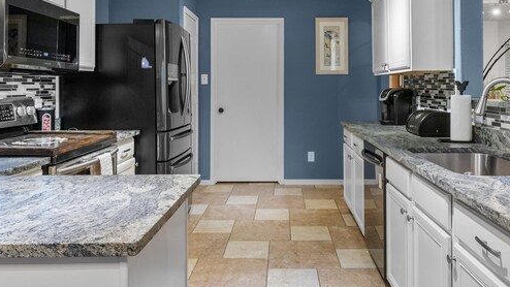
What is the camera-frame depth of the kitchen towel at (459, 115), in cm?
241.6
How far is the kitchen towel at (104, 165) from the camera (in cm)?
244.3
